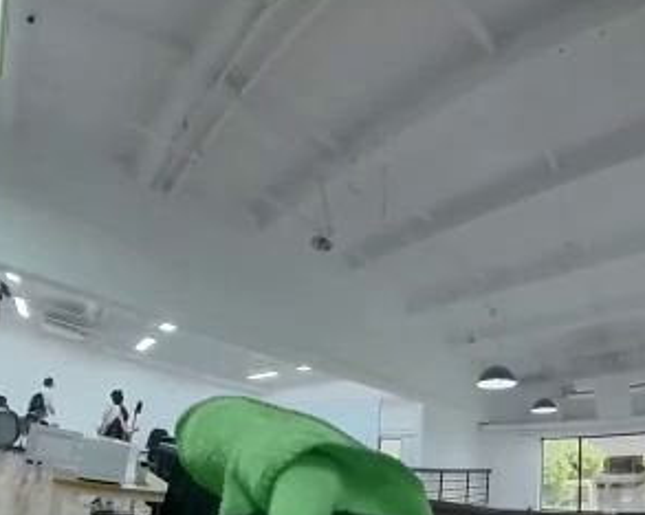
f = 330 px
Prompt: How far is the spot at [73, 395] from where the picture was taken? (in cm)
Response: 454.3

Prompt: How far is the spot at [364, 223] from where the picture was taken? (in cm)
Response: 397.1

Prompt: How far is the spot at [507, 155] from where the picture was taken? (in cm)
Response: 291.0

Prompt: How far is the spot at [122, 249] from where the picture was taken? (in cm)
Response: 292.9

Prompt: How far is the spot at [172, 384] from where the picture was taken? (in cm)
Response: 554.3

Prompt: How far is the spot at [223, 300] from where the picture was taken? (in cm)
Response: 348.3

